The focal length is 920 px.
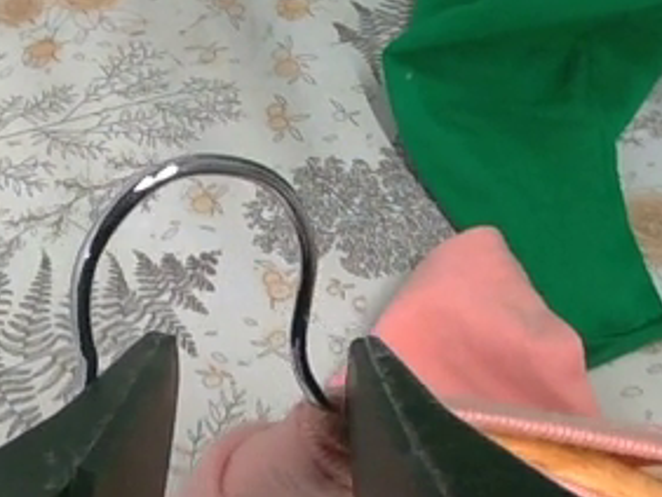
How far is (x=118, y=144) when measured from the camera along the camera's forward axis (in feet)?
1.492

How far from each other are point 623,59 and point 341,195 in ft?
0.542

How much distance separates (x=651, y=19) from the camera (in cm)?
41.1

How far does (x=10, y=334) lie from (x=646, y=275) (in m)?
0.288

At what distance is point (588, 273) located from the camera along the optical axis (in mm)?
415

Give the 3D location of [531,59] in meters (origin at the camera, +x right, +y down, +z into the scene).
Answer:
(0.100, -0.094, 0.462)

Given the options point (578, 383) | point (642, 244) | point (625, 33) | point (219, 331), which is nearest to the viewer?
point (578, 383)

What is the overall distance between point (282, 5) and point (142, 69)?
88 mm

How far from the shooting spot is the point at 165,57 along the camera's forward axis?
485 millimetres

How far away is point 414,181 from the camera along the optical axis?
450mm

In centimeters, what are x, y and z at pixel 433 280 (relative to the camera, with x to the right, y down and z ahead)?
(4.2, 1.3, 38.9)

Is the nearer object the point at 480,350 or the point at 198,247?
the point at 480,350

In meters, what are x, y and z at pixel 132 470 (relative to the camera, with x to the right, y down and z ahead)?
(-0.024, 0.027, 0.109)

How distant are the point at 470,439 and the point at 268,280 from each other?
320mm

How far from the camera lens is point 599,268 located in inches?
16.42

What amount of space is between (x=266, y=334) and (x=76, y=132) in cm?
14.9

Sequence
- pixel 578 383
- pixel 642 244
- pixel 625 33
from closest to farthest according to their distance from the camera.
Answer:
pixel 578 383 → pixel 642 244 → pixel 625 33

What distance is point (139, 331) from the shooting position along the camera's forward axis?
15.92 inches

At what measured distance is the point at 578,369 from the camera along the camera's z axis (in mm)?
373

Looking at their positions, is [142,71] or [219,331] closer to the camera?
[219,331]

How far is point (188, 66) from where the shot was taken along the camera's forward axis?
0.482 meters

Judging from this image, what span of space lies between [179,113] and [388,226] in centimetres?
12.4

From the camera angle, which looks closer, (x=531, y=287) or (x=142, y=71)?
(x=531, y=287)
